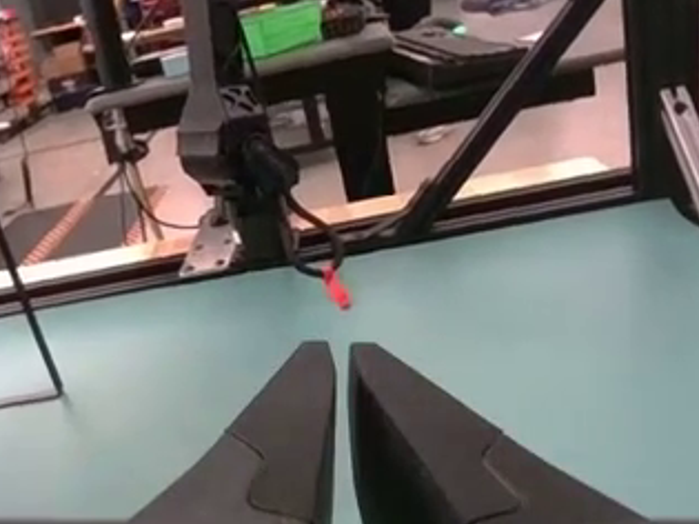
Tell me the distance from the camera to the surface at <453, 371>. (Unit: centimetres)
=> 48.3 cm
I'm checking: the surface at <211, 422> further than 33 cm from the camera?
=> yes
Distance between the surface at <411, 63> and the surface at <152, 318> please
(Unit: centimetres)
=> 59.7 cm
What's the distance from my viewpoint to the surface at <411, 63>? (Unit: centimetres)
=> 105.2 cm
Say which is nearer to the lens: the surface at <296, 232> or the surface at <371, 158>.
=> the surface at <296, 232>
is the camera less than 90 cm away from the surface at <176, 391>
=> yes
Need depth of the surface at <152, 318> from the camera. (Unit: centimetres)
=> 64.0 cm
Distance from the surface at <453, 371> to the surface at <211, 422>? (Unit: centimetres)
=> 16.4 cm
